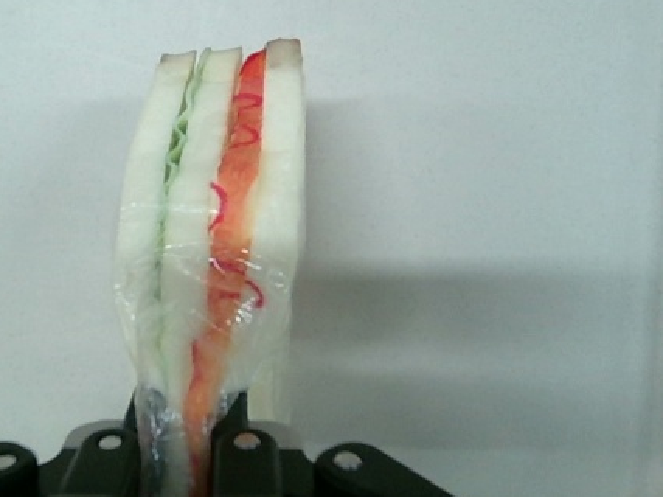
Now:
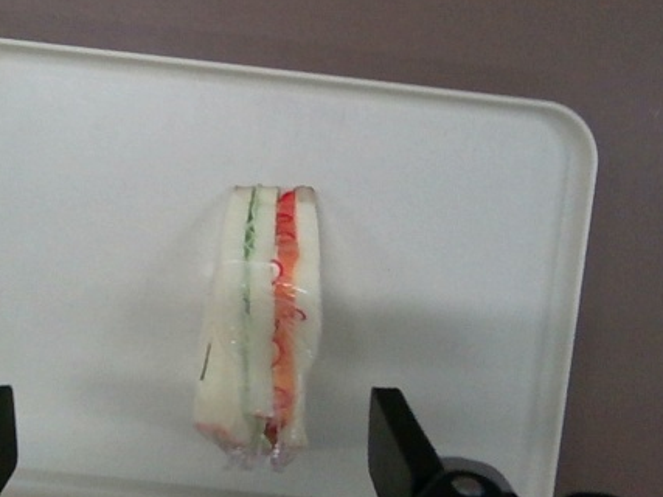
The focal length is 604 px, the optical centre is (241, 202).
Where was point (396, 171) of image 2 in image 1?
[428, 29]
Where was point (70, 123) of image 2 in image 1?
out of view
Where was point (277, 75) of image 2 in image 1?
out of view
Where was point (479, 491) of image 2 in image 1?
on the gripper
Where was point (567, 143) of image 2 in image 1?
out of view
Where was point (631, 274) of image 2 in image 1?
out of view
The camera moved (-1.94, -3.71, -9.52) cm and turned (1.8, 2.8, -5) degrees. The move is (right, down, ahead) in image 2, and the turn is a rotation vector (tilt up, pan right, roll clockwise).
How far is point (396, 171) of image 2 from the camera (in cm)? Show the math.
Same point in image 1: (428, 29)
Lens distortion: small
Corrected for the turn = (428, 29) rotated by (-1.8, -2.8, 5) degrees = (408, 67)
Parallax in y = 67 − 171 = -104 px
Pixels from centre = 67 − 202 = -135 px
Depth = (focal length × move down − pixels from centre × move ahead) ÷ parallax = (604 × (-3.71) − (-135) × (-9.52)) ÷ (-104) = (-2240.84 − 1285.2) ÷ (-104) = -3526.04 ÷ (-104) = 33.9 cm
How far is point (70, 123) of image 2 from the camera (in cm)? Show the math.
Same point in image 1: out of view, so can't triangulate
Depth ≈ 33.6 cm
